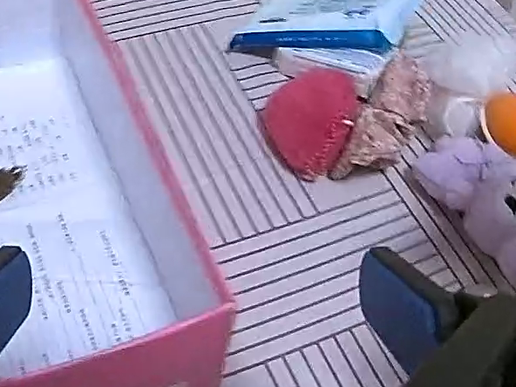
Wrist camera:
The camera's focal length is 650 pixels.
Question: Along the camera's left-right direction, which way would the red sponge seen at (x=309, y=116) have to move to get farther from the purple plush toy seen at (x=512, y=202): left or right?
Answer: left

Question: If my eyes are on the purple plush toy seen at (x=512, y=202) and I'm where the camera is, should I glance right or left to spot the red sponge seen at (x=309, y=116)?
Answer: left

Question: On a slide of this picture viewed from its reverse side, which way from the orange egg-shaped sponge seen at (x=508, y=120) is the blue-and-white package seen at (x=338, y=17), right or left?
Answer: right

Question: For a person standing opposite the camera and facing it, which side of the orange egg-shaped sponge seen at (x=508, y=120) is the blue-and-white package seen at (x=338, y=17) on from their point of view, right or left?
Answer: right

